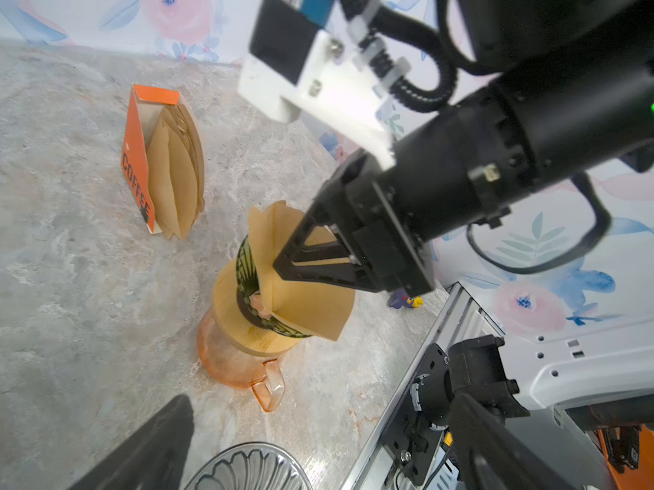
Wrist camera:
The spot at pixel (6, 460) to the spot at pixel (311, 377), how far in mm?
269

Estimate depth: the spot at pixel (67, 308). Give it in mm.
269

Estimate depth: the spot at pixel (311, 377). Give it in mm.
352

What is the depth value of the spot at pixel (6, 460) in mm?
202

